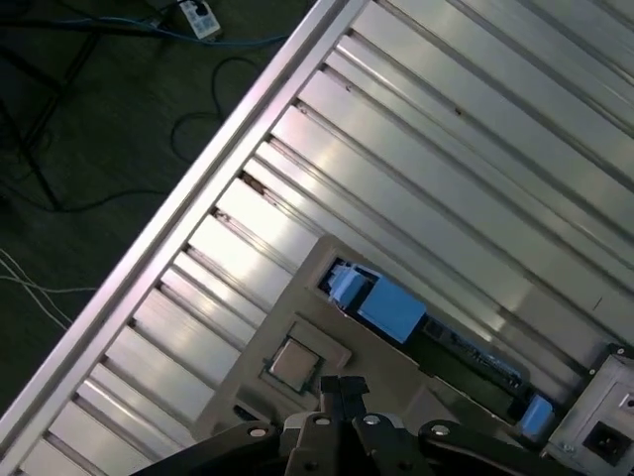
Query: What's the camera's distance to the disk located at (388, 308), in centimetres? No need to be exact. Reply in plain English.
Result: From the lens, the disk located at (388, 308) is about 18 centimeters away.
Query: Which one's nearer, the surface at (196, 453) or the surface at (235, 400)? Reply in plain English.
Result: Between the surface at (196, 453) and the surface at (235, 400), the one that comes first in depth is the surface at (196, 453).
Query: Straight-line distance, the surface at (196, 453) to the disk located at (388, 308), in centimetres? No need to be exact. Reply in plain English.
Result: The surface at (196, 453) and the disk located at (388, 308) are 11 centimeters apart.
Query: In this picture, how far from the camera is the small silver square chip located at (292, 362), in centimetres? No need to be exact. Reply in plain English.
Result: The image puts the small silver square chip located at (292, 362) at a depth of 32 centimeters.
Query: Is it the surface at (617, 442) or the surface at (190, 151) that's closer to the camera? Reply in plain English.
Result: The nearer to the camera, of the surface at (617, 442) and the surface at (190, 151), is the surface at (617, 442).
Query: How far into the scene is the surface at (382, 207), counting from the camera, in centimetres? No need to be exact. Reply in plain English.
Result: The image puts the surface at (382, 207) at a depth of 35 centimeters.
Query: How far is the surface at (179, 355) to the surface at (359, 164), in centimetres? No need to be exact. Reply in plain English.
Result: The distance separating the surface at (179, 355) and the surface at (359, 164) is roughly 23 centimeters.
